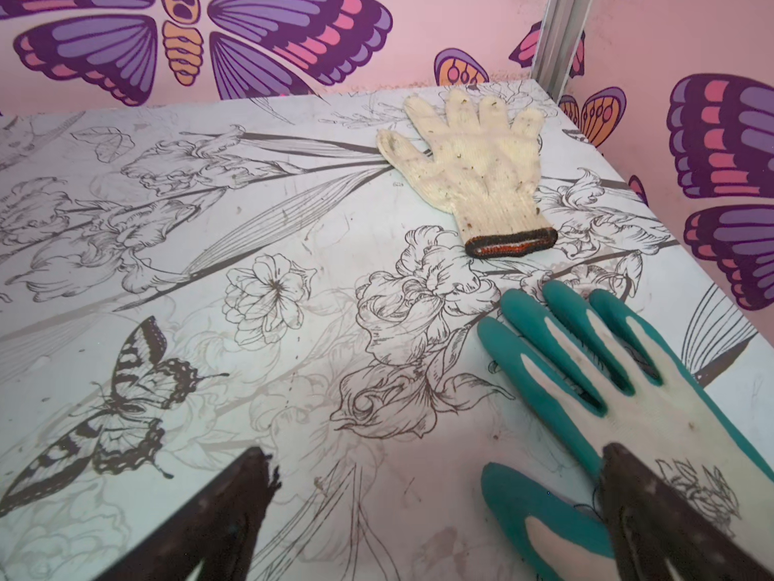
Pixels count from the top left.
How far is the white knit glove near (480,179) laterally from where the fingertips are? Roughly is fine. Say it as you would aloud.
Thirty-six millimetres right

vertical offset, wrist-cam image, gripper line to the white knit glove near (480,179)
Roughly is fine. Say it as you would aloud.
Twenty-six millimetres up

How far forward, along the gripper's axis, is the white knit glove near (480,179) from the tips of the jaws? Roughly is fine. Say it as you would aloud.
Two hundred twenty-one millimetres

